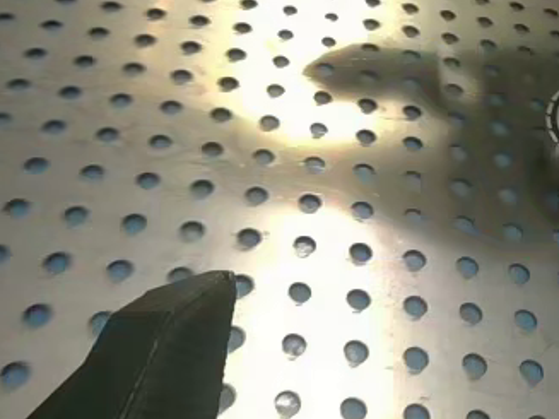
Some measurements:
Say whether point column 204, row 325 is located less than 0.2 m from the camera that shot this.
Yes.
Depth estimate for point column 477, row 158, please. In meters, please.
Close to 0.209 m.
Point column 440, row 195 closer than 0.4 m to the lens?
Yes.
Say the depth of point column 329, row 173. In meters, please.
That's 0.201 m.
